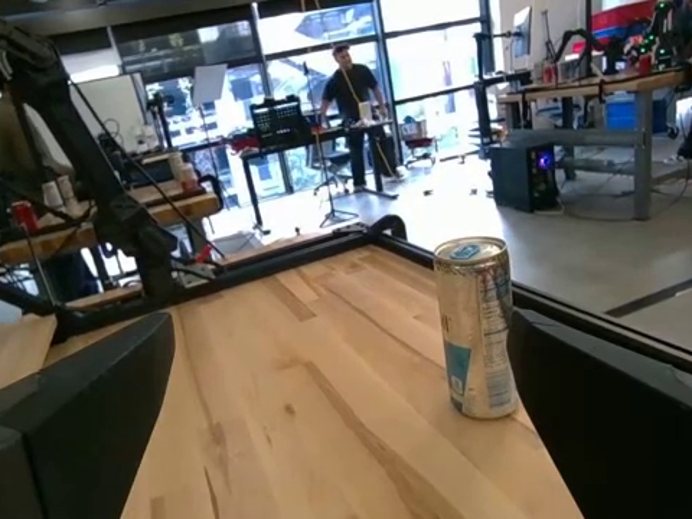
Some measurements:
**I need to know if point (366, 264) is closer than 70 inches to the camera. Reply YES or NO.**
YES

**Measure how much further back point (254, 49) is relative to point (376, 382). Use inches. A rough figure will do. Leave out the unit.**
144

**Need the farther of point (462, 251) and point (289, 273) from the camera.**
point (289, 273)

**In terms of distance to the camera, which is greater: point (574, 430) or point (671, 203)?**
point (671, 203)

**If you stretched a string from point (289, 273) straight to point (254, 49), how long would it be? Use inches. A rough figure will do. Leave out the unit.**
153

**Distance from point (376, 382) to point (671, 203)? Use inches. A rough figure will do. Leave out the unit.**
137

